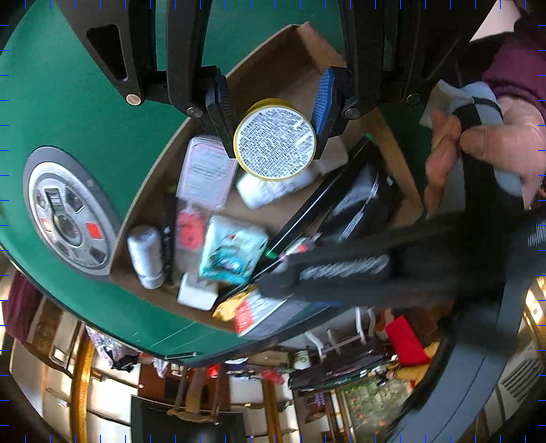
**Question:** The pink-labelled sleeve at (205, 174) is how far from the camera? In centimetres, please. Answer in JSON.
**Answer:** {"result_cm": 12.8}

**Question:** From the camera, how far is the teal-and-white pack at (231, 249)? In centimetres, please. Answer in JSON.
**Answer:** {"result_cm": 18.3}

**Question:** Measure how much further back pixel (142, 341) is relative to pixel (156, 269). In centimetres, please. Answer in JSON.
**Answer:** {"result_cm": 19.8}

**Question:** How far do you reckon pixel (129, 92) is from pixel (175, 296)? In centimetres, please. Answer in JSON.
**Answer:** {"result_cm": 24.7}

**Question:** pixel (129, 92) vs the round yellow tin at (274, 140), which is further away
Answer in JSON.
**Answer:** {"result": "round yellow tin at (274, 140)"}

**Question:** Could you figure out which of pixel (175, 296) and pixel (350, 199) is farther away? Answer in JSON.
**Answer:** {"result": "pixel (175, 296)"}

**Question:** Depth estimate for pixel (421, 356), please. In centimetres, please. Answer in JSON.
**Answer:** {"result_cm": 92.6}

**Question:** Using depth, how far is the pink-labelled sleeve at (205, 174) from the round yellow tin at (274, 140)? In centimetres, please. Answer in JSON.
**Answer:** {"result_cm": 5.5}

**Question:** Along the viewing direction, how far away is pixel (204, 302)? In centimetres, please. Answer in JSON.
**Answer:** {"result_cm": 22.6}

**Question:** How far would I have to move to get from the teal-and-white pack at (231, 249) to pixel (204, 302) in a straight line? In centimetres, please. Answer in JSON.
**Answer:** {"result_cm": 10.0}

